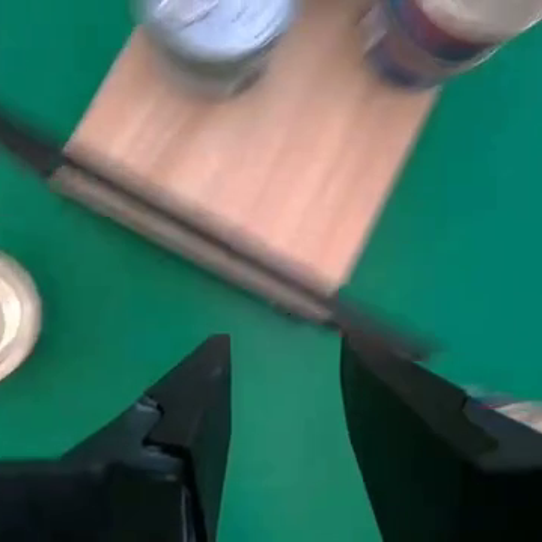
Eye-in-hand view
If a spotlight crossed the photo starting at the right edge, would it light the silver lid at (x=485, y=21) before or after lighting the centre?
before
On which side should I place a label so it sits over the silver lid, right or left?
right
